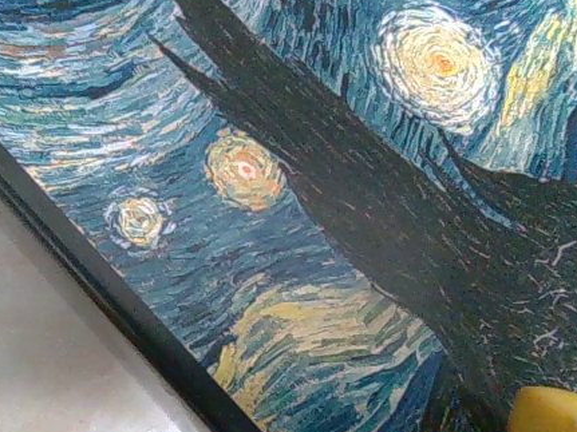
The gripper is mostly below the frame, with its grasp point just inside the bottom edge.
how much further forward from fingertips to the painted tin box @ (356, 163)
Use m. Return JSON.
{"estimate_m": 0.034}
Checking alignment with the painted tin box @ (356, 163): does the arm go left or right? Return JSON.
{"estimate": "right"}
